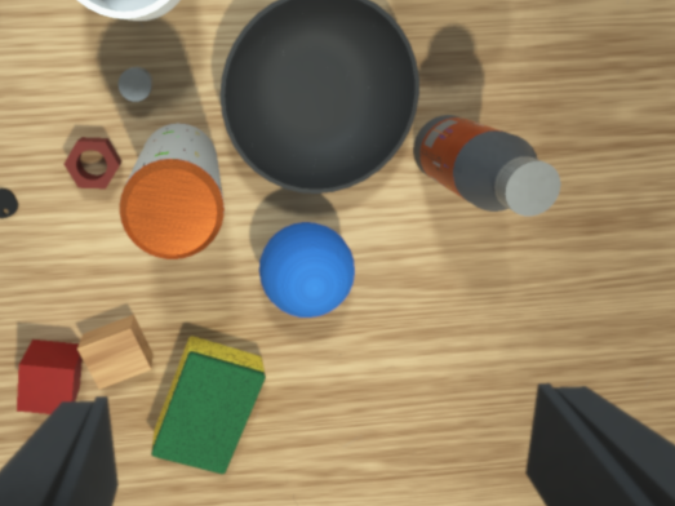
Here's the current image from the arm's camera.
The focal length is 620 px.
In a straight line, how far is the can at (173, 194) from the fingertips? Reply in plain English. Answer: Around 22.6cm to the can at (173, 194).
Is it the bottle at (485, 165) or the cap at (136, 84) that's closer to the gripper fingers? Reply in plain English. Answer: That would be the bottle.
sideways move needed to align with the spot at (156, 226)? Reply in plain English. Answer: Should be 5.6cm left.
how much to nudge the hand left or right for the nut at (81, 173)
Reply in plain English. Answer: Best guess: 12.2cm left.
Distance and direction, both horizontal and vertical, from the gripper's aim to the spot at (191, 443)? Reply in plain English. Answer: Jog 5.2cm left and 24.6cm down.
